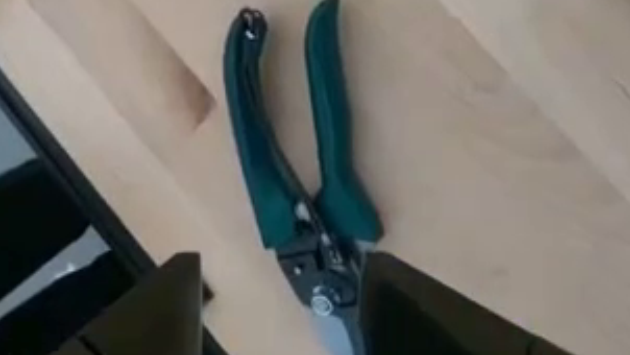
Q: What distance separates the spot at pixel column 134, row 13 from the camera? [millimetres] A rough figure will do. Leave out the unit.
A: 284
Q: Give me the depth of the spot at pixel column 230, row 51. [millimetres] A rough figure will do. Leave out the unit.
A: 247
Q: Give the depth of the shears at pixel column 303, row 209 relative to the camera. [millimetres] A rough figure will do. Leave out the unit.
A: 265
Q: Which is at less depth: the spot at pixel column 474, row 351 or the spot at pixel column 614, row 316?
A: spot at pixel column 474, row 351
